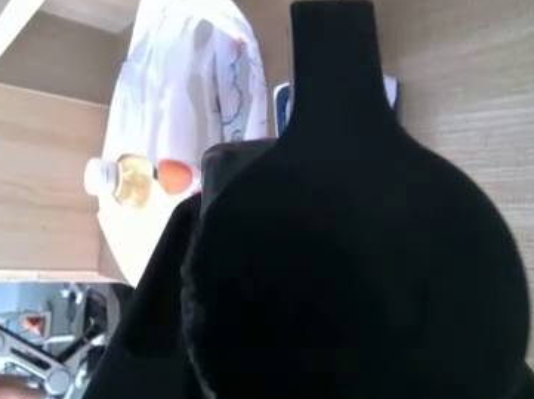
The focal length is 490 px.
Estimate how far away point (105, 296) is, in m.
2.115
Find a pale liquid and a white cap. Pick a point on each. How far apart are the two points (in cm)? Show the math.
Pale liquid: pixel (138, 170), depth ~ 51.9 cm
White cap: pixel (101, 172), depth ~ 50.4 cm
Difference across the image ~ 3.6 cm
Depth difference = 51.9 - 50.4 = 1.5 cm
Total distance = sqrt(difference across the image**2 + depth difference**2) = sqrt(3.6**2 + 1.5**2) = 3.9 cm
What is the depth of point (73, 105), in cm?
91.0
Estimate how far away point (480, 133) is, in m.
0.369
